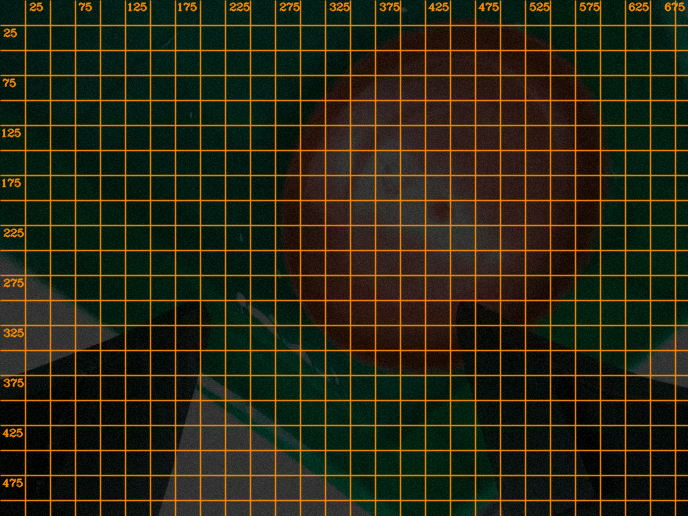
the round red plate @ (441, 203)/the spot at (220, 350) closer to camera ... The spot at (220, 350)
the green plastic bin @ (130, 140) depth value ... 18.3 cm
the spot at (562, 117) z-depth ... 21.4 cm
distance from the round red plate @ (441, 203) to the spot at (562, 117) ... 7.5 cm
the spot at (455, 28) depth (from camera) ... 17.8 cm
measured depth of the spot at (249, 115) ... 19.1 cm
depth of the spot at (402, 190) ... 21.4 cm
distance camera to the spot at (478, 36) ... 18.4 cm
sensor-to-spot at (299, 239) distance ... 19.9 cm
